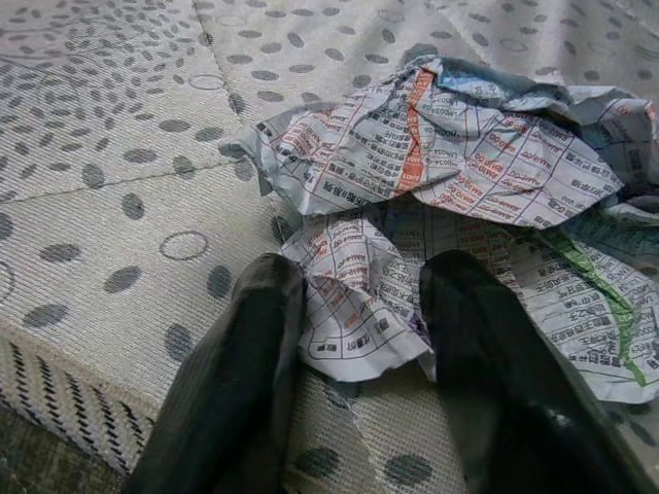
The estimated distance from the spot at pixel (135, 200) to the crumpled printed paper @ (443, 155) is 8 cm.
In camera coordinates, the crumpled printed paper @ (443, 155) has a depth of 11 cm.
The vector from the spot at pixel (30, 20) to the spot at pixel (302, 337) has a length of 15 cm.
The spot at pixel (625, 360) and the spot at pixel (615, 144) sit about 5 cm from each other.
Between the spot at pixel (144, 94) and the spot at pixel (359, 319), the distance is 10 cm.
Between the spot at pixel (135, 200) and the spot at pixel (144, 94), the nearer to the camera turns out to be the spot at pixel (135, 200).
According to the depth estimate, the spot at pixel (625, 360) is 9 cm from the camera.
